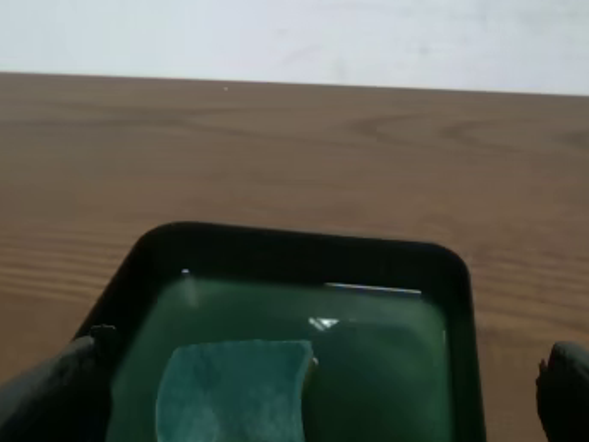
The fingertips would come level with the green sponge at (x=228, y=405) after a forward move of 9.9 cm.
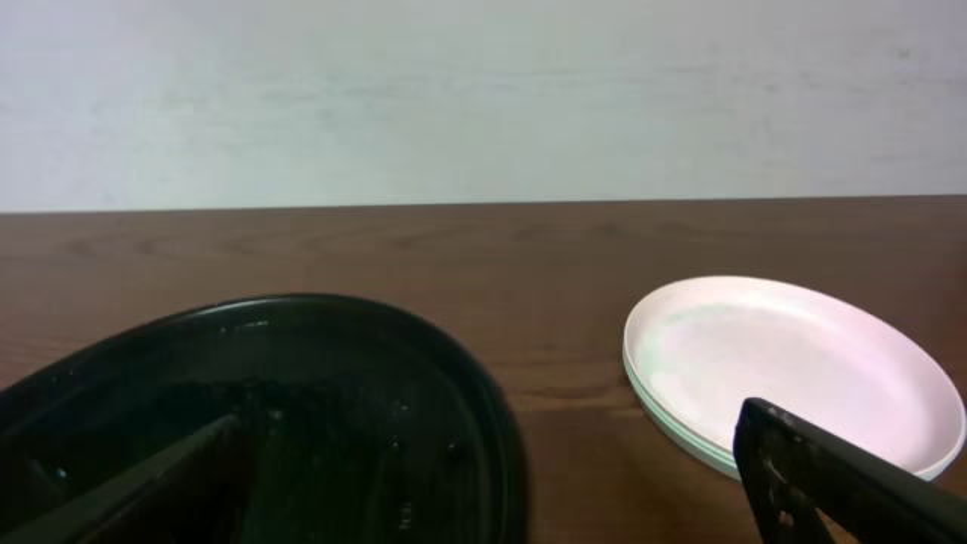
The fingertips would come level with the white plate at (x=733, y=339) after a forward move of 23.5 cm.
